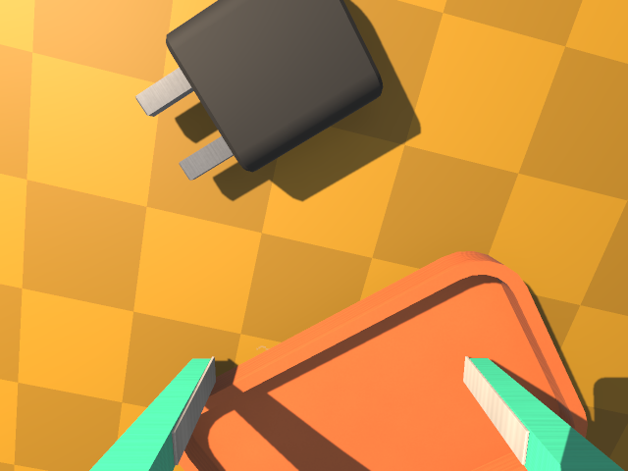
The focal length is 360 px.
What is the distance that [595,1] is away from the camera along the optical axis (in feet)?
0.360

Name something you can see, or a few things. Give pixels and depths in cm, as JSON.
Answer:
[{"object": "plug", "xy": [266, 76], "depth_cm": 9.6}, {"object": "tray", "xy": [389, 382], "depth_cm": 13.8}]

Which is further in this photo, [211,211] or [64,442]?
[64,442]

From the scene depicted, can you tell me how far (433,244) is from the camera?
0.421 ft

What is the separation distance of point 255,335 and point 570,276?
120mm

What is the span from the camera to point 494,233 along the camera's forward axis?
0.418 ft

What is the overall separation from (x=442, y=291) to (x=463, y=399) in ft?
0.156

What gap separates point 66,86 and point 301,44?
7.9 centimetres

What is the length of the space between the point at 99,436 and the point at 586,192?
209 mm

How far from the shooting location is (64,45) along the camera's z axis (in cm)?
11.2

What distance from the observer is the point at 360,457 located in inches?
5.78

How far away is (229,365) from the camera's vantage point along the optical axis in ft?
0.457

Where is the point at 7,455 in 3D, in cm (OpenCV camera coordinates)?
(-12.9, 9.2, 14.9)

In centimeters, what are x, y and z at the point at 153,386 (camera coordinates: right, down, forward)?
(-6.4, 6.0, 14.1)

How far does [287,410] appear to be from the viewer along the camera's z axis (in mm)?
141

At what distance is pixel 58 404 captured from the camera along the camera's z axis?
143mm
